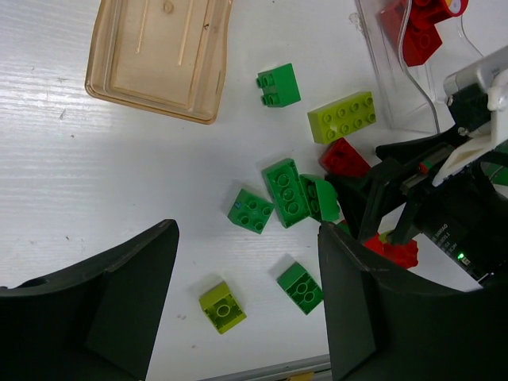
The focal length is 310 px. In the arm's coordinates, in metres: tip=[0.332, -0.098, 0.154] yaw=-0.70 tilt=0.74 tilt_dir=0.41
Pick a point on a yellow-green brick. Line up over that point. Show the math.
Yellow-green brick: pixel (337, 119)
Going straight down, the gripper lands at: (188, 178)
Error right in the image ≈ 0.140 m
Error up in the image ≈ 0.051 m
Image right, in the arm's axes = (cos(yaw), sin(yaw)) = (cos(-0.70), sin(-0.70)) = (0.765, -0.644)
Image up, in the arm's axes = (-sin(yaw), cos(yaw)) = (0.644, 0.765)
Move = error right * image right + error up * image up = 0.140 * (0.765, -0.644) + 0.051 * (0.644, 0.765) = (0.140, -0.051) m
Target = tip + move = (0.332, -0.098) + (0.140, -0.051) = (0.472, -0.149) m
Length of the move = sqrt(0.140^2 + (-0.051)^2) = 0.149 m
Lined up to begin with (within 0.02 m)? 0.149 >= 0.02, so no
